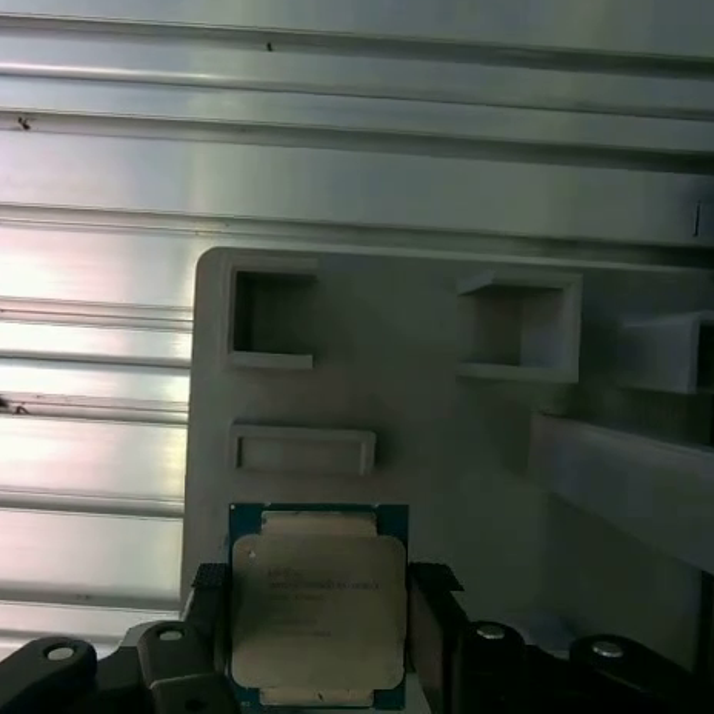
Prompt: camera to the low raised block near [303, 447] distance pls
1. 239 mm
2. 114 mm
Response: 1

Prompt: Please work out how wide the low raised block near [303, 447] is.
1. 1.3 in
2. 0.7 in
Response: 2

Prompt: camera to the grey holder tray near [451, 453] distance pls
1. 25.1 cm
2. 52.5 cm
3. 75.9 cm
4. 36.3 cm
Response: 1

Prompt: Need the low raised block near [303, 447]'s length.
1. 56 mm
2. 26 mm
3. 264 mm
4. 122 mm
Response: 1

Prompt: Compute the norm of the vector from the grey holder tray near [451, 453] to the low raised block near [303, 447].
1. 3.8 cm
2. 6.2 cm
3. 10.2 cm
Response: 2

